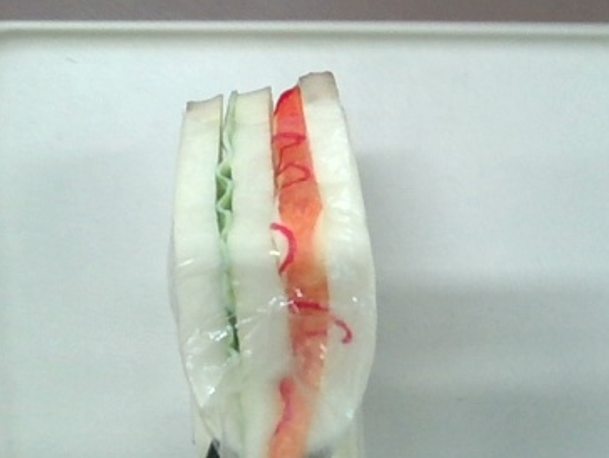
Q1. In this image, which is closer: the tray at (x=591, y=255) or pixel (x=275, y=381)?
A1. pixel (x=275, y=381)

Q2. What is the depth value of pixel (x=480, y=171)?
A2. about 30.1 centimeters

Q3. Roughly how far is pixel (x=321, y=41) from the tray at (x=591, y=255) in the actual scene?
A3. about 16.2 centimeters

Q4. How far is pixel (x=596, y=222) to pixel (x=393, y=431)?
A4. about 13.9 centimeters

